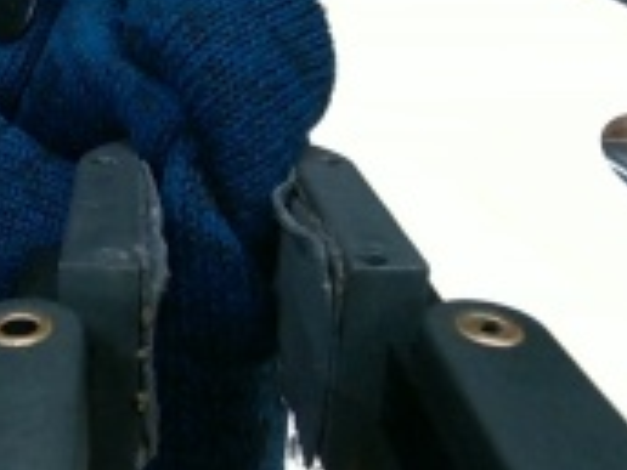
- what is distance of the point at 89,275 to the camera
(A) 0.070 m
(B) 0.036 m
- A
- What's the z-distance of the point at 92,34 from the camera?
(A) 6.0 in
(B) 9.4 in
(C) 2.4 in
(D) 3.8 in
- D
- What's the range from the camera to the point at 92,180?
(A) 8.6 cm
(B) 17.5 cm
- A
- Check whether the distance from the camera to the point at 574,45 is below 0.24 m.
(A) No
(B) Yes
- A
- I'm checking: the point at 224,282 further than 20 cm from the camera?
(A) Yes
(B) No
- B
